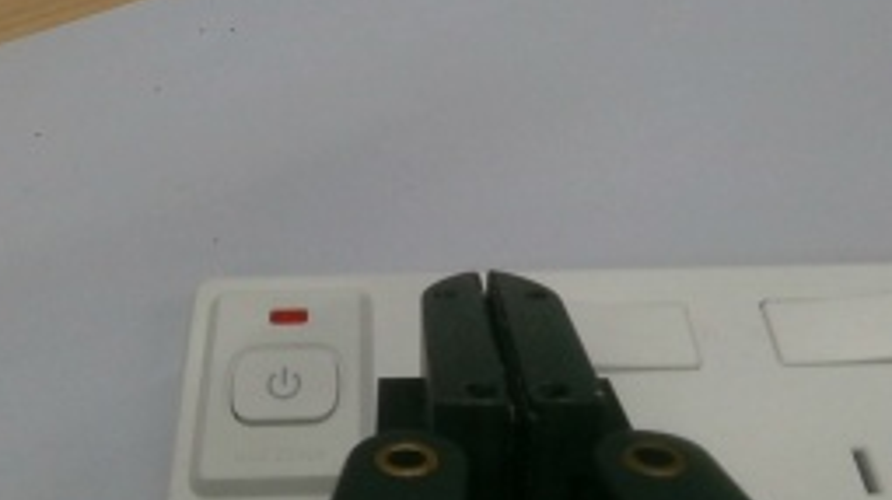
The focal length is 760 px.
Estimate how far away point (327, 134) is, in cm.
19.8
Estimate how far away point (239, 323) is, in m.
0.136
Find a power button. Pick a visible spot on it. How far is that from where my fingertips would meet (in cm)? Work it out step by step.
Where the fingertips would meet: at (471, 344), depth ≈ 11.4 cm
Power button: at (285, 375), depth ≈ 12.9 cm
Ahead = object depth − fingertip depth = 12.9 − 11.4 = 1.5 cm
Right of the fingertips ≈ -3.0 cm
Down from the fingertips ≈ 0.6 cm
Total distance = √(ahead² + right² + down²) = √(1.5² + (-3.0)² + 0.6²) = 3.4 cm
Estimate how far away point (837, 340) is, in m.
0.137
